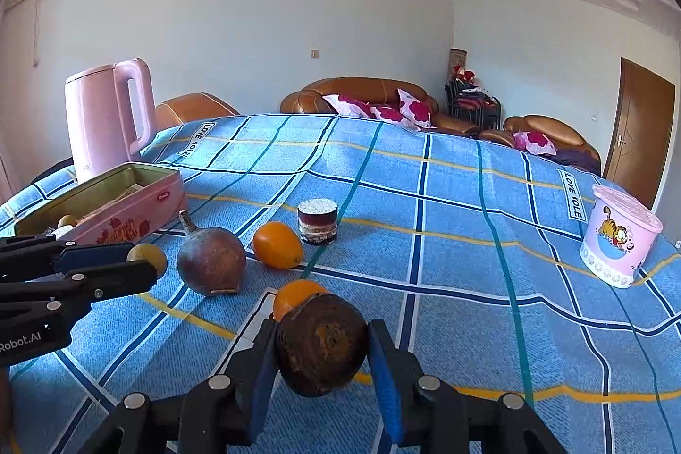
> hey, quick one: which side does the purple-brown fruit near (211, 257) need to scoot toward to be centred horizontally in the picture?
right
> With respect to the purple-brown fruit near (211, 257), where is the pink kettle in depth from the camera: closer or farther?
farther
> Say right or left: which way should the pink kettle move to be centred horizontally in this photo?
right
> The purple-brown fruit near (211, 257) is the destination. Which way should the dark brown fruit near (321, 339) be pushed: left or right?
left
